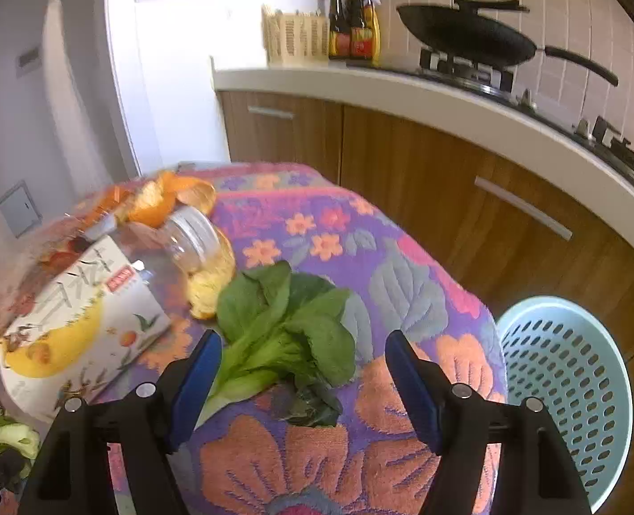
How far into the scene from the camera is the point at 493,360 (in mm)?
142

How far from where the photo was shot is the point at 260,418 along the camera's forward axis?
0.393ft

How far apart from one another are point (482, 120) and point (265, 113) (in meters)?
0.42

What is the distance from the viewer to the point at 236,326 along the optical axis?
0.462ft

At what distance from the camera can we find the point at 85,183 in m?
0.65

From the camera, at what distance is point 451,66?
0.42m

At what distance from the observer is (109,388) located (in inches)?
4.79

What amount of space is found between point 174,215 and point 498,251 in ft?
1.23

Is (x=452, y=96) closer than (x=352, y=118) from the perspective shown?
Yes

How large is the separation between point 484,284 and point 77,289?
0.46 meters

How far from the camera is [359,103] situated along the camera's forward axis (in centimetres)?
34.6

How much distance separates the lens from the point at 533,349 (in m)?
0.27

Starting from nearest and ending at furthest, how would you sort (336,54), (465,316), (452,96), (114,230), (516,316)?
(114,230) < (465,316) < (516,316) < (452,96) < (336,54)

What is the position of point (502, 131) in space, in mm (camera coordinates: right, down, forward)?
(204, -139, 227)

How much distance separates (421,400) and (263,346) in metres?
0.08

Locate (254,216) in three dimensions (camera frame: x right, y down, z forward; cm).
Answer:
(-5.5, -3.7, 24.0)

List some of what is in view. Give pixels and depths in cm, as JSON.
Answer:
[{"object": "cream basket", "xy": [296, 35], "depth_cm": 54.1}, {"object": "leafy greens", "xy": [285, 330], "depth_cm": 12.6}]

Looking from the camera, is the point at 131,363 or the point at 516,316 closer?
the point at 131,363
